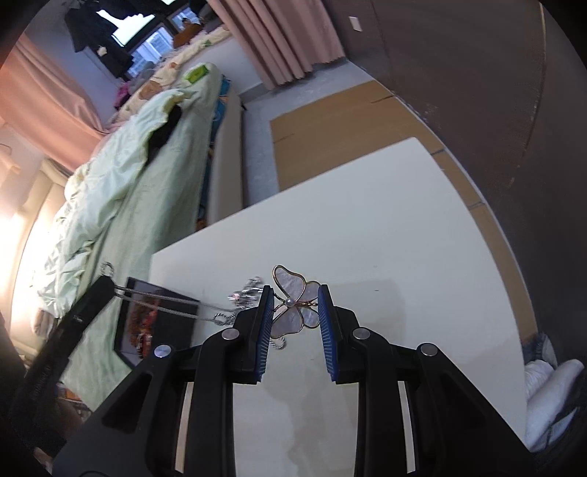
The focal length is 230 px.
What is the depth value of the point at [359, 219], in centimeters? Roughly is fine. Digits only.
22
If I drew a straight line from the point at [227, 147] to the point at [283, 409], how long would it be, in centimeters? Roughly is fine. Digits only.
93
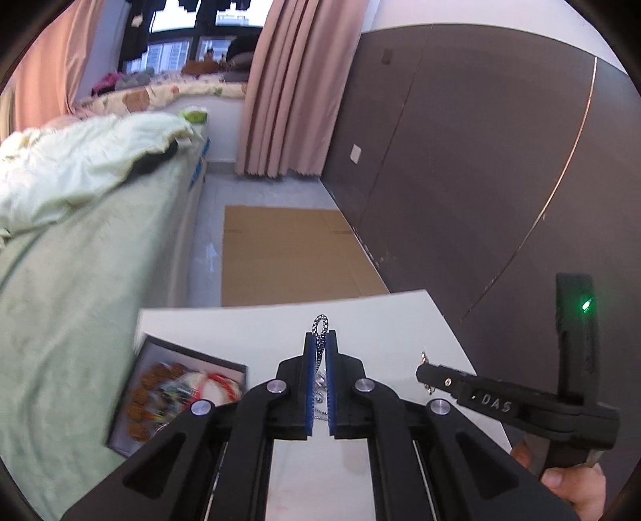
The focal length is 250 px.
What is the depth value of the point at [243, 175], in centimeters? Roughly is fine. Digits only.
158
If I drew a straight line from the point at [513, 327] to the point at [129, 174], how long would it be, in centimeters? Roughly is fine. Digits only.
112
